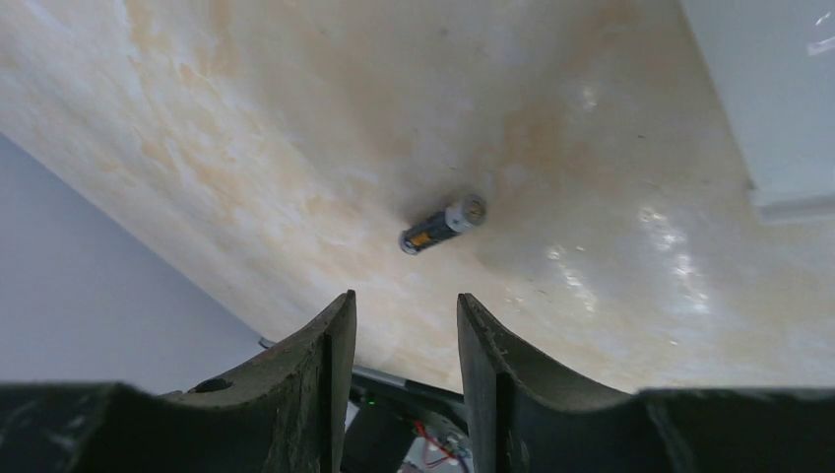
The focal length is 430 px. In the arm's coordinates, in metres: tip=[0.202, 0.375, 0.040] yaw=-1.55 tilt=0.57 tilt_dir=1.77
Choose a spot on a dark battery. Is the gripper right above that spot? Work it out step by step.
Dark battery: pixel (462, 216)
Spot straight below the gripper: (443, 245)
Error right in the picture ≈ 0.010 m
Error up in the picture ≈ 0.034 m
Picture right, in the arm's axes = (cos(yaw), sin(yaw)) = (cos(-1.55), sin(-1.55)) = (0.021, -1.000)
Picture up, in the arm's axes = (-sin(yaw), cos(yaw)) = (1.000, 0.021)
Move = error right · picture right + error up · picture up = 0.010 · (0.021, -1.000) + 0.034 · (1.000, 0.021) = (0.034, -0.009) m
Goal = tip + move = (0.202, 0.375) + (0.034, -0.009) = (0.236, 0.366) m
Length of the move = √(0.034² + (-0.009)²) = 0.035 m
Lined up (within 0.02 m)? 0.035 ≥ 0.02, so no
